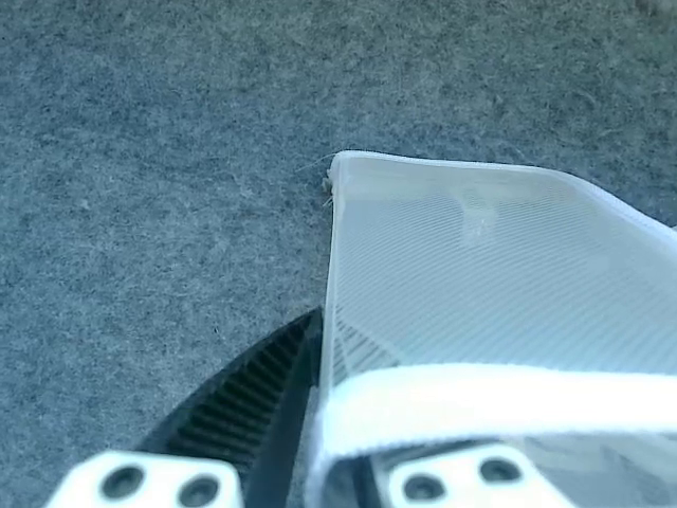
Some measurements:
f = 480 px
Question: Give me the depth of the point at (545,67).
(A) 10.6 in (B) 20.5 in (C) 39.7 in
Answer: A

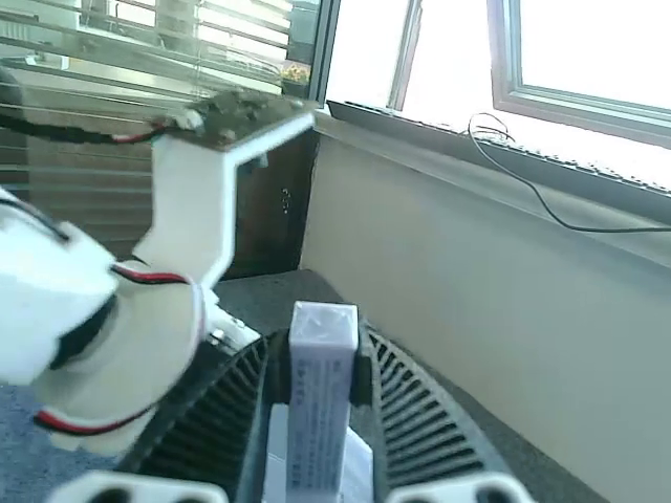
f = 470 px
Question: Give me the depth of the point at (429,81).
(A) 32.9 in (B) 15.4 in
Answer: A

